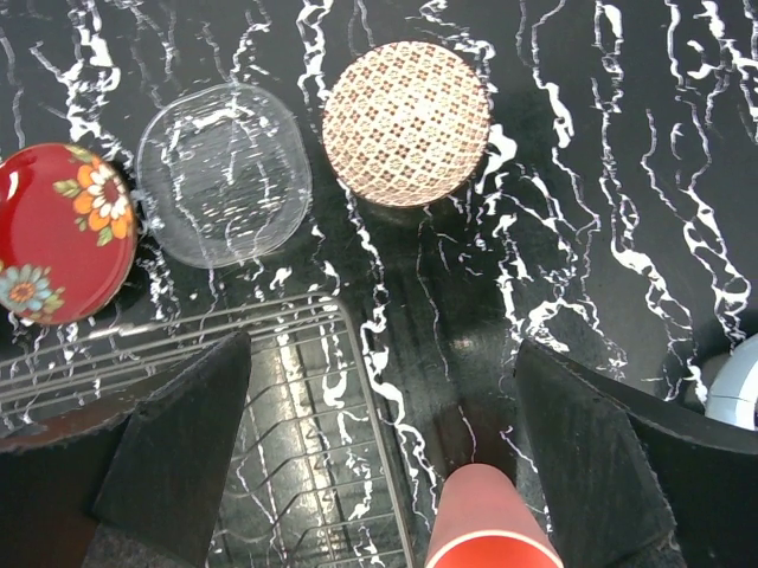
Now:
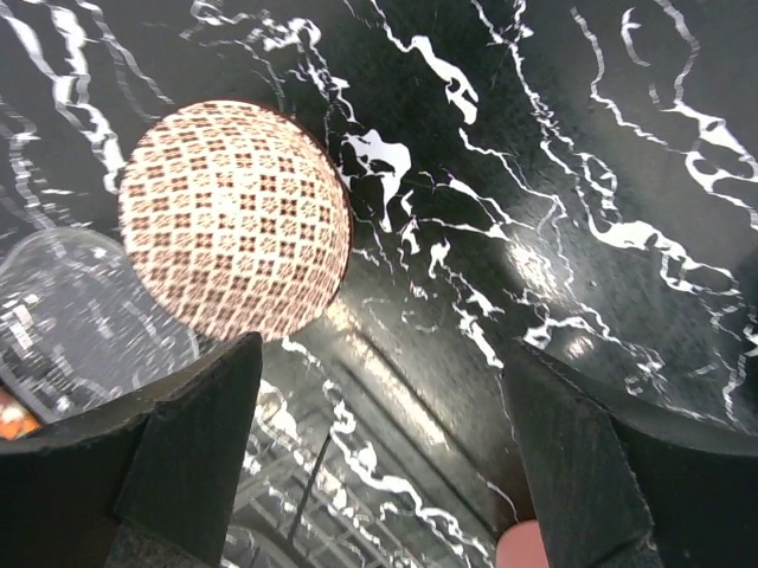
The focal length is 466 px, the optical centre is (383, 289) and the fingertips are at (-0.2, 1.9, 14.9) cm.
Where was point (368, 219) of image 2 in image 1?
[468, 179]
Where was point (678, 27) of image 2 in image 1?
[703, 145]
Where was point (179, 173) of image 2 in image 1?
[391, 79]
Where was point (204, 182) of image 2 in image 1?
[398, 96]
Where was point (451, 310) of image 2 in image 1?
[496, 265]
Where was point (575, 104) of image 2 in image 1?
[629, 163]
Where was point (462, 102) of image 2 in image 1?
[562, 132]
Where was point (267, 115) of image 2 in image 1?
[463, 68]
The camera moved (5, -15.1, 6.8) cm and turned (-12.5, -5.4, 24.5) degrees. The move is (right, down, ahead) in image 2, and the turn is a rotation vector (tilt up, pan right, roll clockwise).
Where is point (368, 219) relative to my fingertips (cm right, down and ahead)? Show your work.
Match in image 1: (468, 179)
Lens distortion: small
Without the rotation = (468, 179) rotated by (12.5, 5.4, -24.5) degrees = (440, 25)
Shift in y = 25 - 219 = -194 px
Pixels from centre = 25 - 289 = -264 px
Depth = (focal length * move down - pixels from centre * move ahead) / shift = (466 * (-15.1) - (-264) * 6.8) / (-194) = (-7036.6 - (-1795.2)) / (-194) = -5241.4 / (-194) = 27.0 cm
Right of the camera = (x - centre x) * depth / focal length = (368 - 383) * 27.0 / 466 = -0.9 cm
Down from the camera = (y - centre y) * depth / focal length = (219 - 289) * 27.0 / 466 = -4.1 cm
Offset = (right, down, depth) - fingertips = (-0.9, -4.1, 27.0) - (-0.2, 1.9, 14.9) = (-0.7, -6.0, 12.1) cm
Between the fingers? no
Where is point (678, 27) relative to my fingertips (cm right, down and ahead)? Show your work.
Match in image 1: (703, 145)
Lens distortion: small
Without the rotation = (703, 145) rotated by (12.5, 5.4, -24.5) degrees = (688, -153)
Shift in y = -153 - 27 = -180 px
Pixels from centre = -153 - 289 = -442 px
Depth = (focal length * move down - pixels from centre * move ahead) / shift = (466 * (-15.1) - (-442) * 6.8) / (-180) = (-7036.6 - (-3005.6)) / (-180) = -4031 / (-180) = 22.4 cm
Right of the camera: about 14.4 cm
Down from the camera: about -12.8 cm
Offset = (right, down, depth) - fingertips = (14.4, -12.8, 22.4) - (-0.2, 1.9, 14.9) = (14.6, -14.7, 7.5) cm
Between the fingers? no
